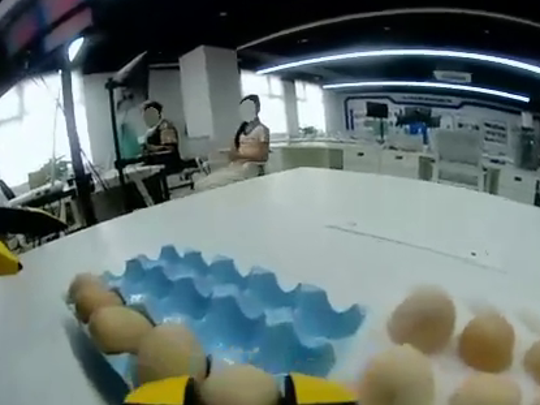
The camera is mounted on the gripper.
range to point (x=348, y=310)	0.2 m
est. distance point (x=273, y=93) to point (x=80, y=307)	6.3 m
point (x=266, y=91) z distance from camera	5.8 m
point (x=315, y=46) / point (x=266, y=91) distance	1.7 m
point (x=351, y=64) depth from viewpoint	5.6 m
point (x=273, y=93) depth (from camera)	5.9 m
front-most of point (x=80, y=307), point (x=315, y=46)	point (x=80, y=307)
